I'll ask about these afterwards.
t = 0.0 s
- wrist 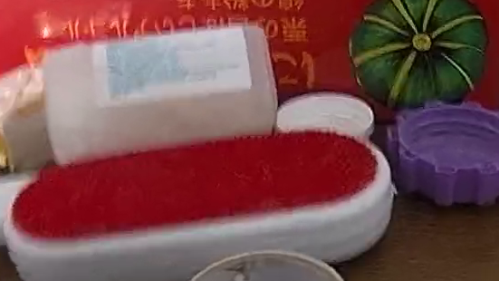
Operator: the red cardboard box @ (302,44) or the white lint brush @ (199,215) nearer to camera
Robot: The white lint brush
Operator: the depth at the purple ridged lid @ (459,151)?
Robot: About 23.8 centimetres
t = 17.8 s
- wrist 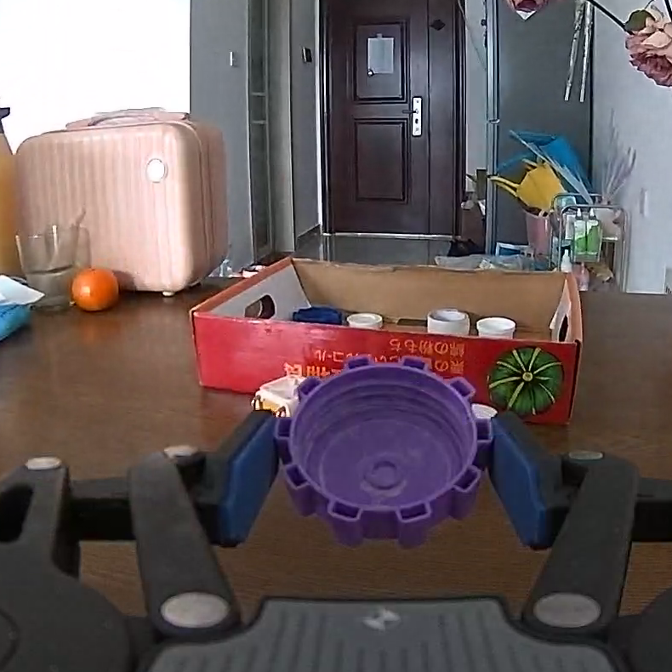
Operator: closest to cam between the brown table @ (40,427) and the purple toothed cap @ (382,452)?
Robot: The purple toothed cap
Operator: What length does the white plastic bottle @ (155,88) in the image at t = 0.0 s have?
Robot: About 8.4 centimetres
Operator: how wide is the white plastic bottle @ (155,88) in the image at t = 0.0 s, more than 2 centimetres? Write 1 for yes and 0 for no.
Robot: 1
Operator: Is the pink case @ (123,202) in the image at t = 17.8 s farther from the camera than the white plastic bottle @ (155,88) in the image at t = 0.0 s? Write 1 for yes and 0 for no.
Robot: 1
